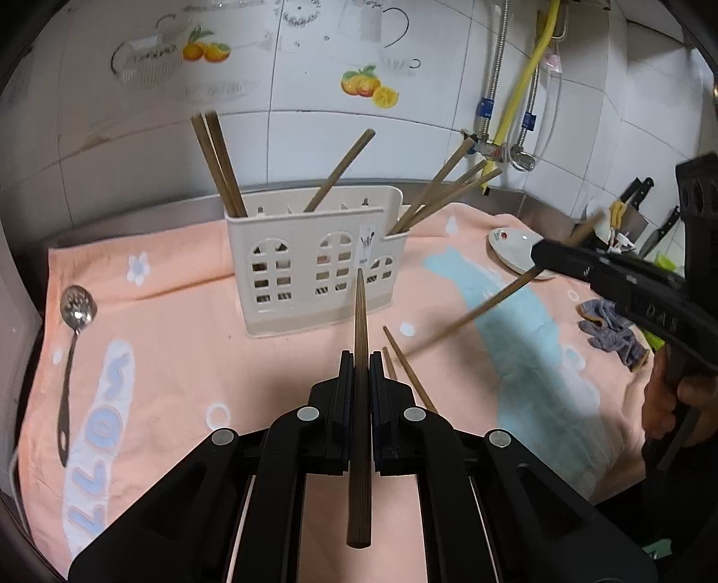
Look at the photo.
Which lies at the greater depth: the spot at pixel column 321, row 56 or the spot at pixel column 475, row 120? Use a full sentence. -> When the spot at pixel column 321, row 56 and the spot at pixel column 475, row 120 are compared by camera distance, the farther is the spot at pixel column 475, row 120.
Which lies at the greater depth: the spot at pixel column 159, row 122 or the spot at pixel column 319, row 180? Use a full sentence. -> When the spot at pixel column 159, row 122 and the spot at pixel column 319, row 180 are compared by camera distance, the farther is the spot at pixel column 319, row 180.
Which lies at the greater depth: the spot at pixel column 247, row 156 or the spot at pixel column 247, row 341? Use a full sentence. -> When the spot at pixel column 247, row 156 and the spot at pixel column 247, row 341 are compared by camera distance, the farther is the spot at pixel column 247, row 156.
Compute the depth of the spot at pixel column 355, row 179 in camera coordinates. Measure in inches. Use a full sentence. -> From where the picture was taken, the spot at pixel column 355, row 179 is about 16.5 inches away.
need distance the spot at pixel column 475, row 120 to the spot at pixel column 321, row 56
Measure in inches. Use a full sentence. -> The distance of the spot at pixel column 475, row 120 from the spot at pixel column 321, row 56 is about 12.8 inches.
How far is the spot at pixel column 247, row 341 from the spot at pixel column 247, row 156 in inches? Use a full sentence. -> The actual distance between the spot at pixel column 247, row 341 and the spot at pixel column 247, row 156 is close to 9.7 inches.
